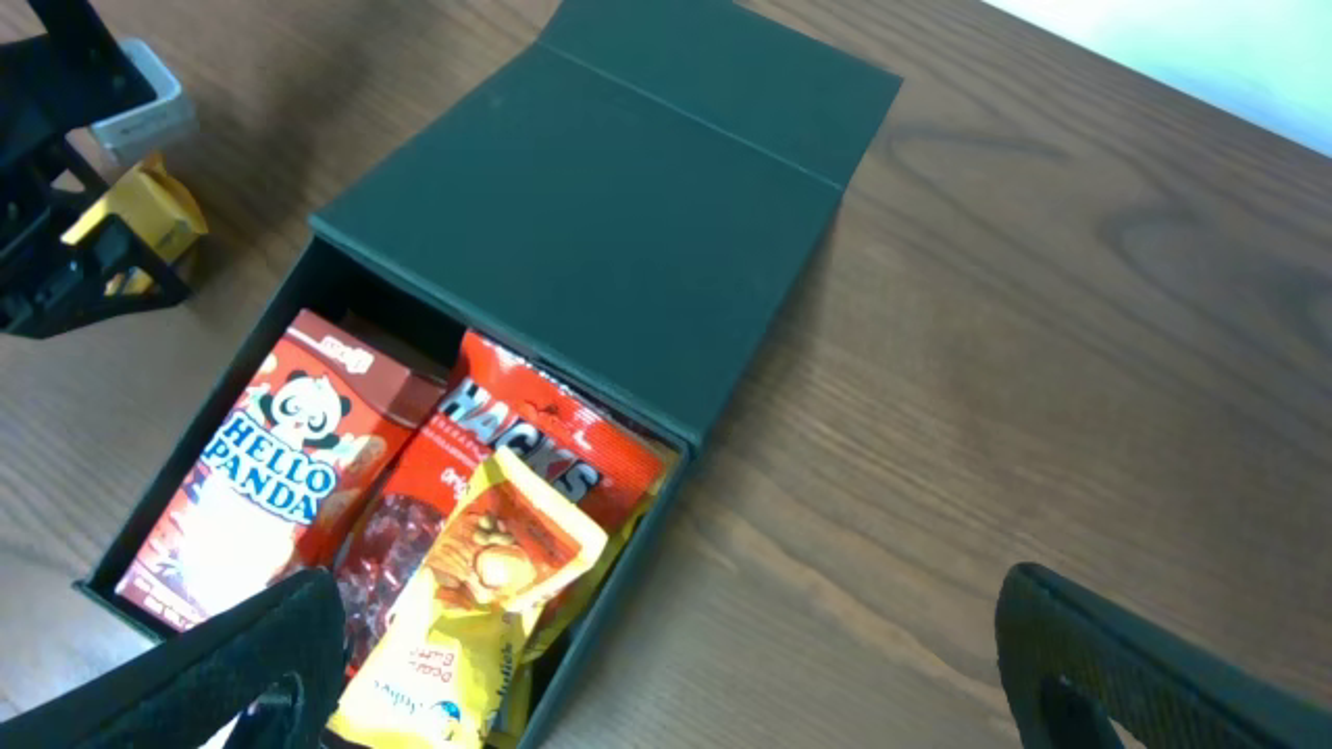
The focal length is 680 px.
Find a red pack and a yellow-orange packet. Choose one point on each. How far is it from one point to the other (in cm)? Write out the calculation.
Red pack: pixel (329, 408), depth ≈ 28.5 cm
Yellow-orange packet: pixel (521, 541), depth ≈ 26.3 cm
Difference across the image ≈ 10.0 cm
Depth difference = 28.5 − 26.3 = 2.2 cm
Total distance = √(difference across the image² + depth difference²) = √(10.0² + 2.2²) = 10.2 cm
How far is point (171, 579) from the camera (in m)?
0.276
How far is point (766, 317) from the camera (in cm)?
31.4
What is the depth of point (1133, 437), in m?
0.343
